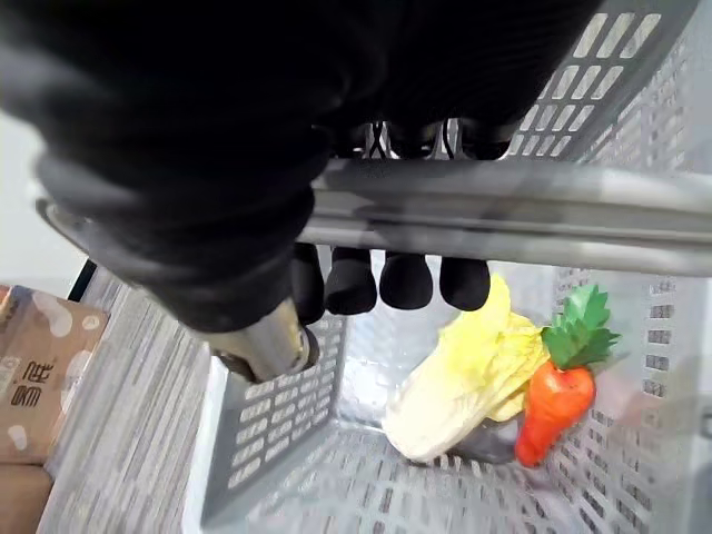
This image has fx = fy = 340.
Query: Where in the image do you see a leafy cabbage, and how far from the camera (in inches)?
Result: (468, 383), 12in
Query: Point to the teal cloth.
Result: I can't tell, because I don't see any teal cloth.
